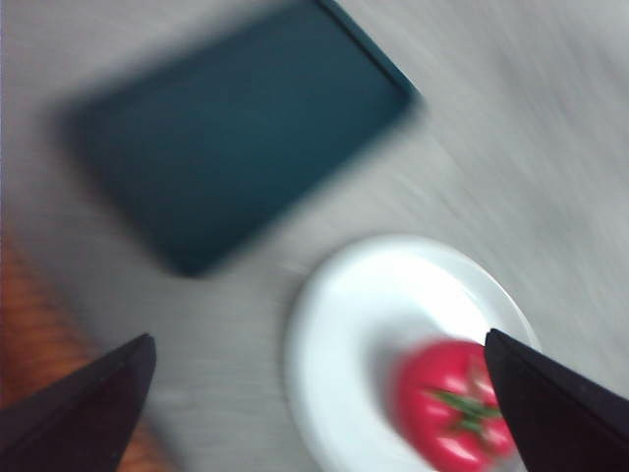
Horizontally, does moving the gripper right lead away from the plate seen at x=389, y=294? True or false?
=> false
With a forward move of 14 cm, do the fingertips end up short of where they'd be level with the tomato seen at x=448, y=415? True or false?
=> false
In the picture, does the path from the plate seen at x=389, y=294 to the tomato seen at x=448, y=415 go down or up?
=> down
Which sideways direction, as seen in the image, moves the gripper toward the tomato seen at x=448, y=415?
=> right
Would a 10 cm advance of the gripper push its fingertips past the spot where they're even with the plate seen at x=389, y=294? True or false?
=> false
